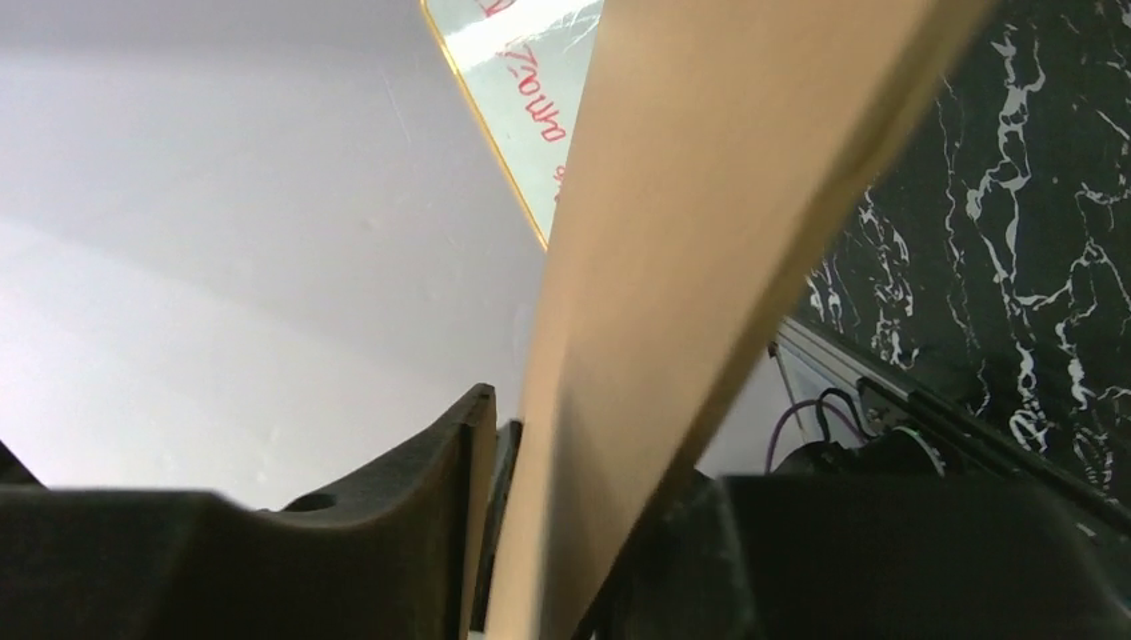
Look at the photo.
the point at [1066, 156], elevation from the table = 0.0 cm.
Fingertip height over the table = 26.7 cm.
